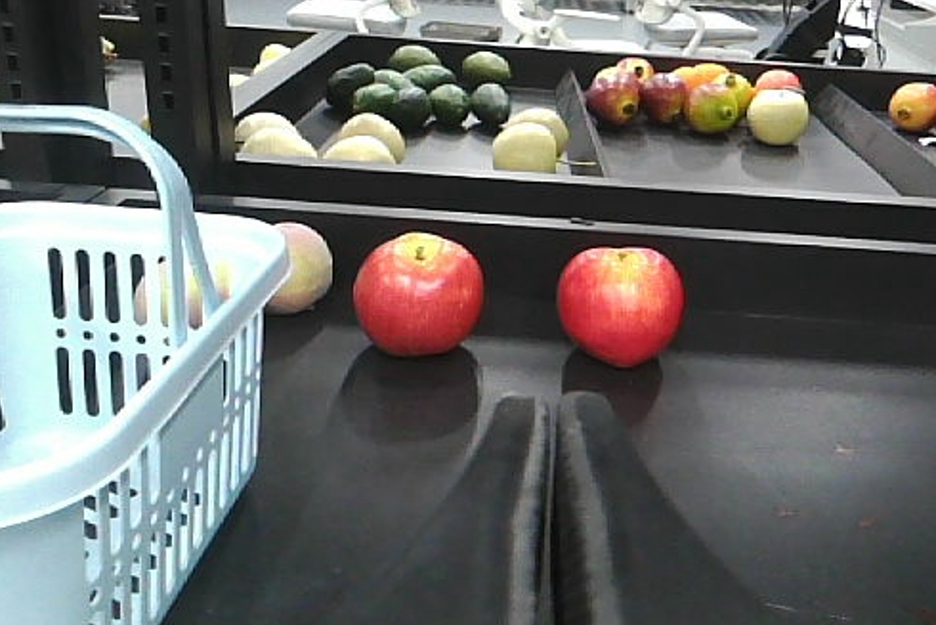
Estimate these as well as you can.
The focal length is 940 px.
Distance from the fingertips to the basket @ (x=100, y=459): 27.3 cm.
